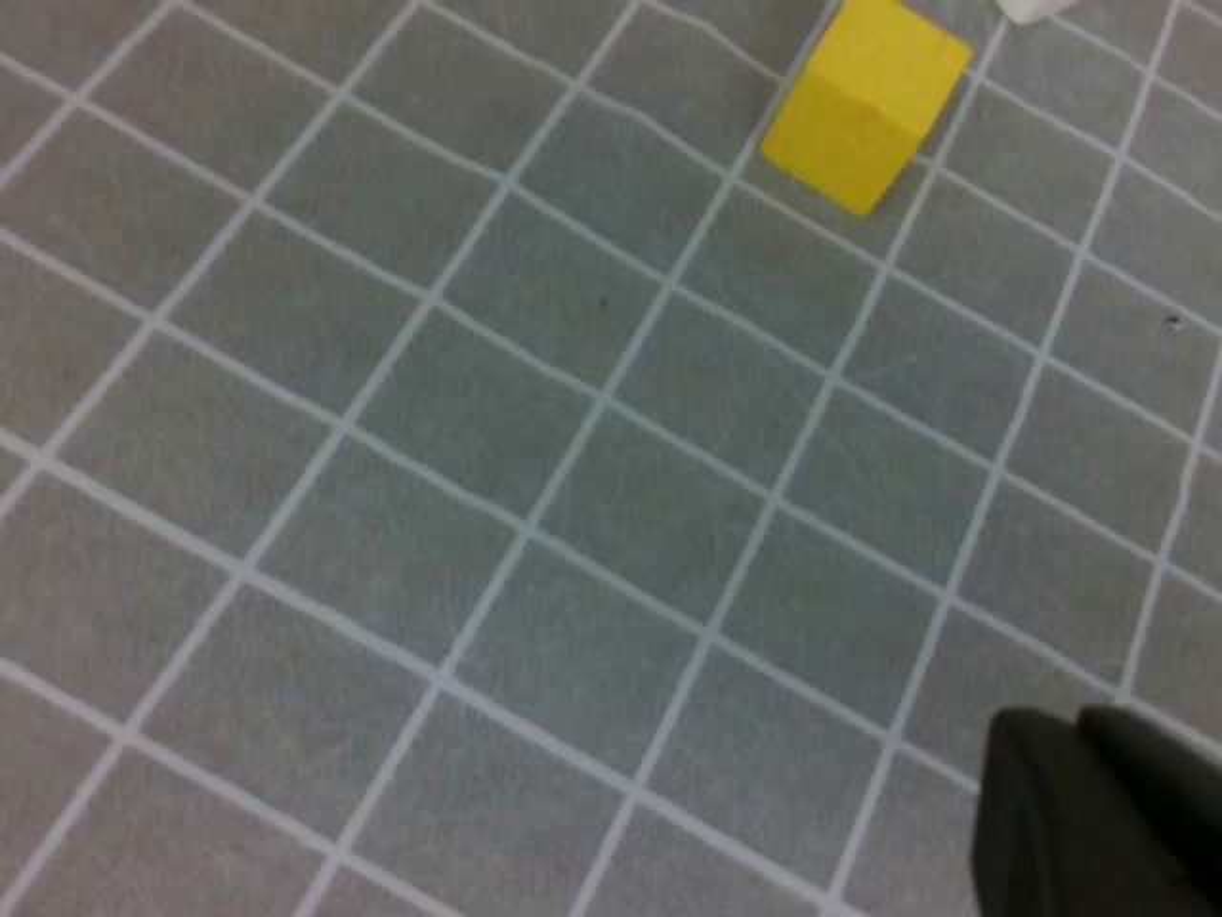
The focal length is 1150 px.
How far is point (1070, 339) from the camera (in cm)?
32.7
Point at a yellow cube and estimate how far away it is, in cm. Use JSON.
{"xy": [871, 90], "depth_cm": 29.4}
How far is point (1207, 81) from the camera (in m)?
0.38
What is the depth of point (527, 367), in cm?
28.4
